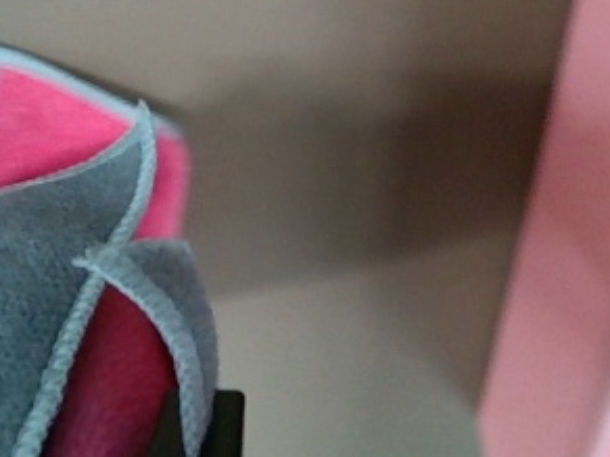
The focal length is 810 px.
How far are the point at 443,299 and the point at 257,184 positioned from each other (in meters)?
0.090

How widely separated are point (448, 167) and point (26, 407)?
6.74 inches

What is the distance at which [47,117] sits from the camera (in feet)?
0.860

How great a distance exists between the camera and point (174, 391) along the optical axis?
0.154 m

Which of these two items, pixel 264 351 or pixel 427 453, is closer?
pixel 264 351

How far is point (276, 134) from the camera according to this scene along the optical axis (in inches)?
10.85

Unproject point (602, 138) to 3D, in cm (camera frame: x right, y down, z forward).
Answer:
(8.2, -2.5, 22.5)

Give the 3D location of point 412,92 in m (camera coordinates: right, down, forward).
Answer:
(0.036, -0.046, 0.270)

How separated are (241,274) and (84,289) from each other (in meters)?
0.142

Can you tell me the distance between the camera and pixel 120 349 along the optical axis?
16.2 cm

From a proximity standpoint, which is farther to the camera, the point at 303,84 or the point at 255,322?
the point at 255,322

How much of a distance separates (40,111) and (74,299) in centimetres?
10.3

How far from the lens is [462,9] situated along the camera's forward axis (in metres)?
0.253

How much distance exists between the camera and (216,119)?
0.271m

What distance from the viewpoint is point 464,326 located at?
0.331 metres

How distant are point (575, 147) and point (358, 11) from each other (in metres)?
0.078

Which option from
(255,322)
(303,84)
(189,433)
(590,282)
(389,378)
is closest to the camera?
(189,433)

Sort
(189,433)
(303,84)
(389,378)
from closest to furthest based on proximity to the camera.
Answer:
(189,433) < (303,84) < (389,378)

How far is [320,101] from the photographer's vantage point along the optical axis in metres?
0.269

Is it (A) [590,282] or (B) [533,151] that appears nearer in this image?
(A) [590,282]

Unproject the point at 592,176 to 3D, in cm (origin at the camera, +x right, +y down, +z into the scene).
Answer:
(8.1, -1.5, 23.1)

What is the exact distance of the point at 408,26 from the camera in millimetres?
255

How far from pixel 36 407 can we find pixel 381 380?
0.665 feet
